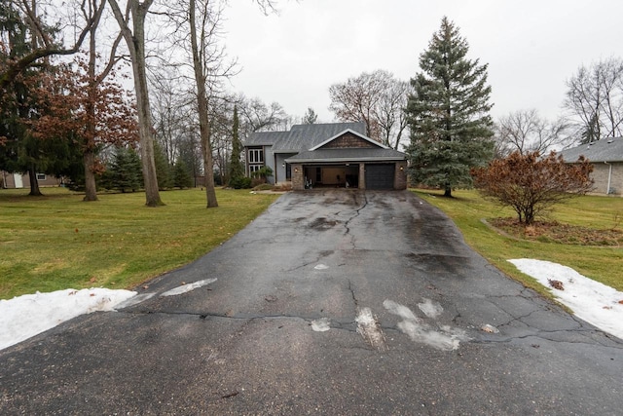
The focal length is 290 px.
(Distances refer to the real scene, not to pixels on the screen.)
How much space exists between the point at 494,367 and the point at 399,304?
4.59ft

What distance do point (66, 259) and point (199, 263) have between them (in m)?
2.65

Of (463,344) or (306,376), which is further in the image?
(463,344)

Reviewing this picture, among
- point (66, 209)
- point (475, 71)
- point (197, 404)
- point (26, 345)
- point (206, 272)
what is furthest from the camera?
point (475, 71)

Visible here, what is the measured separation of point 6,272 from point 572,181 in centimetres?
1432

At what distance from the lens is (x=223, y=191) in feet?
83.1

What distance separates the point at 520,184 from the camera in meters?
9.88

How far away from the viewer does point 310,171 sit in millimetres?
27828

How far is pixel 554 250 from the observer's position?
739 cm

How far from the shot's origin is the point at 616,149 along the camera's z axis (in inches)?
896

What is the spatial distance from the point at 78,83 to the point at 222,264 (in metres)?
17.2

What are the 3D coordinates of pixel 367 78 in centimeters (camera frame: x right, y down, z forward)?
(734, -1697, 3803)

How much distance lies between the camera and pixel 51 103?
16.6 meters

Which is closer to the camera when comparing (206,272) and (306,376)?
(306,376)

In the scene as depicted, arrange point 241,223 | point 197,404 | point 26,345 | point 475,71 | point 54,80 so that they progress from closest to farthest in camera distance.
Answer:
point 197,404 < point 26,345 < point 241,223 < point 54,80 < point 475,71

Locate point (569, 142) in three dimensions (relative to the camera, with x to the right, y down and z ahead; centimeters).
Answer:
(3658, -923, 4106)

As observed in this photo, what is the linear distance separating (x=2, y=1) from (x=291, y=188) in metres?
19.0

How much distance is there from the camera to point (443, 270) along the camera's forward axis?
5570 millimetres

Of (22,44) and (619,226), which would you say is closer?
(619,226)

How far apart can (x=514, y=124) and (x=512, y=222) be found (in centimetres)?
4365

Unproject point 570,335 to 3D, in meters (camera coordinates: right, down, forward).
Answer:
(3.01, 1.48, 3.37)

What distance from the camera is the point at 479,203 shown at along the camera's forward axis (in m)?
17.3

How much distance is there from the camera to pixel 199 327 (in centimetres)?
343
